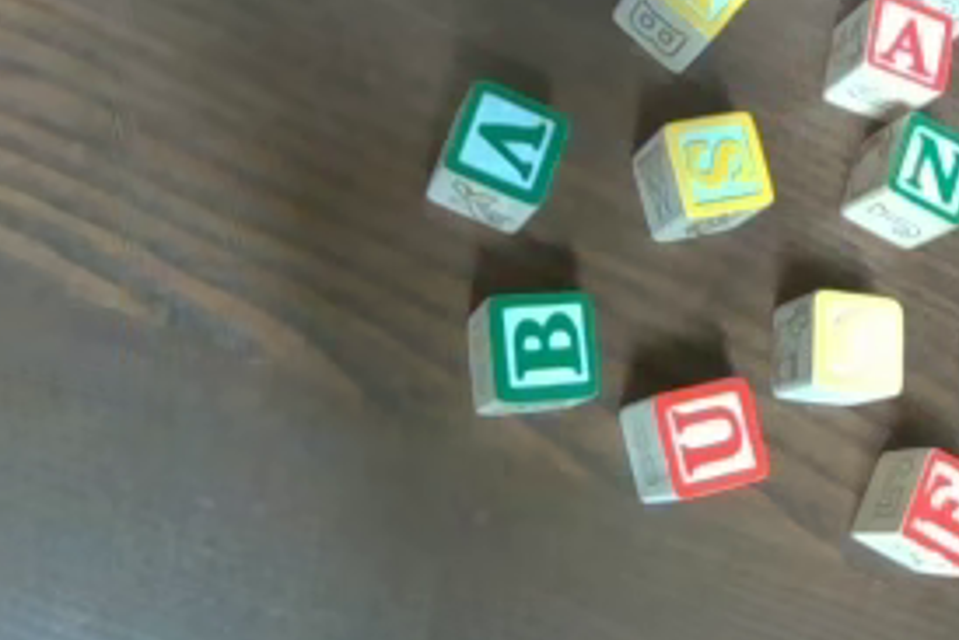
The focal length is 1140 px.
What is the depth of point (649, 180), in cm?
35.7
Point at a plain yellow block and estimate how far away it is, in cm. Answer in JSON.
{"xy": [838, 347], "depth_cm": 34.2}
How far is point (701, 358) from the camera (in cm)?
36.2
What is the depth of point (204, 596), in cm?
31.0
